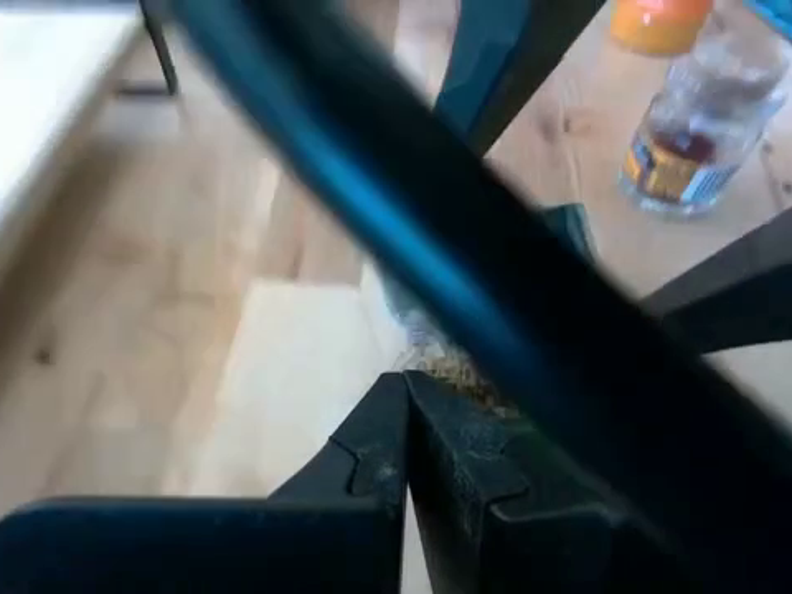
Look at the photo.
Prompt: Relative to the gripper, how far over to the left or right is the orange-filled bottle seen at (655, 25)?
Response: right by 150 millimetres

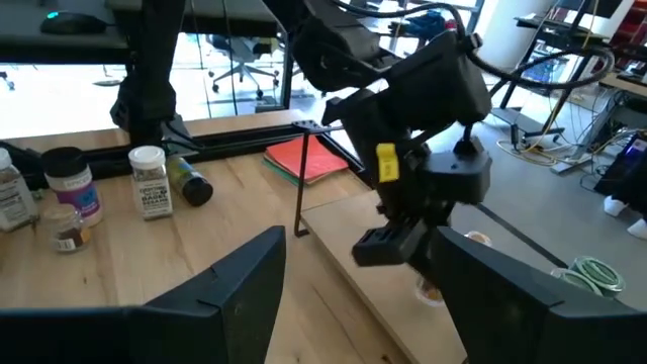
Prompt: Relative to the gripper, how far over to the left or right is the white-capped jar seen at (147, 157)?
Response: left by 265 millimetres

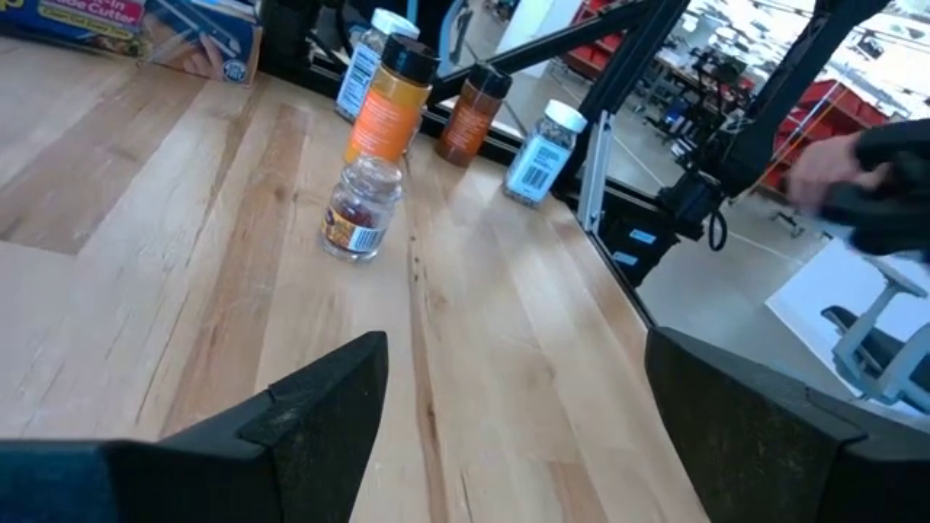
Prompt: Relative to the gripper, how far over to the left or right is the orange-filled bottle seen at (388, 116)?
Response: left by 75 millimetres

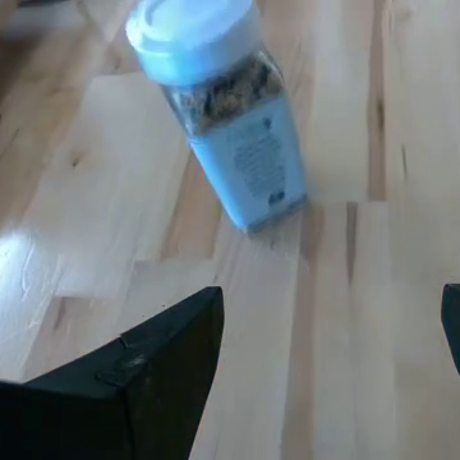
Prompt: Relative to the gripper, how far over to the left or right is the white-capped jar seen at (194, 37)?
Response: left by 40 millimetres

